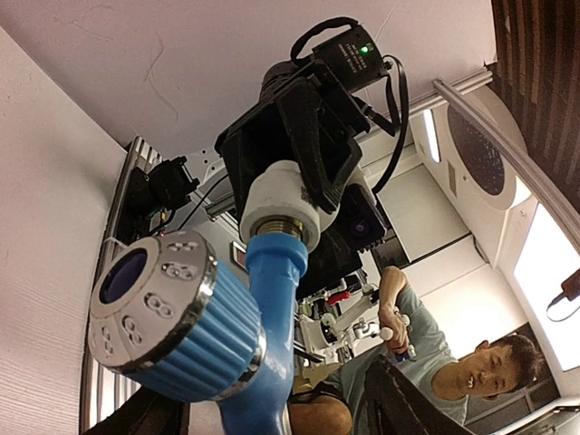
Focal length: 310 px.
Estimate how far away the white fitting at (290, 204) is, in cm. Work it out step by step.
Physical size ≈ 3.3 cm
Opposite edges: (247, 199), (316, 208)
Apparent size = sqrt((316 - 247)^2 + (208 - 199)^2) = 70 px
Depth = focal length * physical size / apparent size = 310 * 3.3 / 70 = 14.6 cm
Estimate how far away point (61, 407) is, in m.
0.264
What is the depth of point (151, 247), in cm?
7.1
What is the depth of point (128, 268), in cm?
7.1
